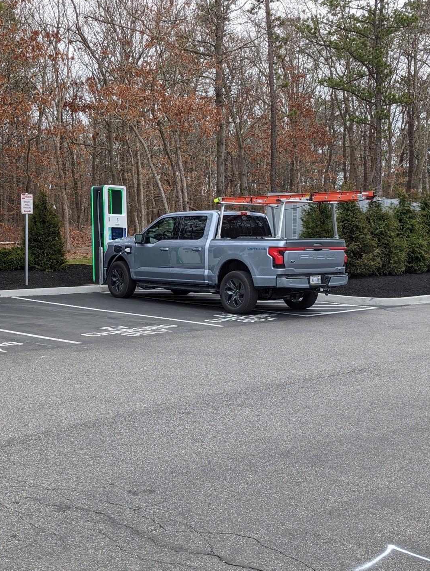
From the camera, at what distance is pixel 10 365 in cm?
813

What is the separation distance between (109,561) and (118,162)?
3792cm

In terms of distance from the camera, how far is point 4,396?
6.62 m

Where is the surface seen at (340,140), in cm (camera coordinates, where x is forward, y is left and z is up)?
(4619, -887, 1028)

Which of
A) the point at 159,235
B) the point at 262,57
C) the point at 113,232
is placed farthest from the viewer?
the point at 262,57

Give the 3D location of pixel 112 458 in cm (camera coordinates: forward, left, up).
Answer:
(482, 76, -128)

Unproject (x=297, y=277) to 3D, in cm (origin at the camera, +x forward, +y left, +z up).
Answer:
(1248, -158, 15)

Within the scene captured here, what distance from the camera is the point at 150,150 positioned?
120 ft

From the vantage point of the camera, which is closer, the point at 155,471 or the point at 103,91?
the point at 155,471

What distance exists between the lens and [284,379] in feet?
24.6

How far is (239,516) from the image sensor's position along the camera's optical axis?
3.84 meters

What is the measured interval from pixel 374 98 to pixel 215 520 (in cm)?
2452

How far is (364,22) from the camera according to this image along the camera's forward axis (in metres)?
24.6

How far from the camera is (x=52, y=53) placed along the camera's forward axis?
97.1ft

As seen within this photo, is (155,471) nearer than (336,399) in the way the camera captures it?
Yes

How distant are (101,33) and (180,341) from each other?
20.5m

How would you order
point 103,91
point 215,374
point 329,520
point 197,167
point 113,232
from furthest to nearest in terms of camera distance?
point 197,167 > point 103,91 > point 113,232 > point 215,374 > point 329,520

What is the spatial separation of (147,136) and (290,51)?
10.5m

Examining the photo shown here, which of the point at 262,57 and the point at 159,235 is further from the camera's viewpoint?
the point at 262,57

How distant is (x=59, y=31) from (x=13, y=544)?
946 inches

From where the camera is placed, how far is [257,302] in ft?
50.5

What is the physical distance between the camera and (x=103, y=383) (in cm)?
721

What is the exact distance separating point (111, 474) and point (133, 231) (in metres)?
41.8
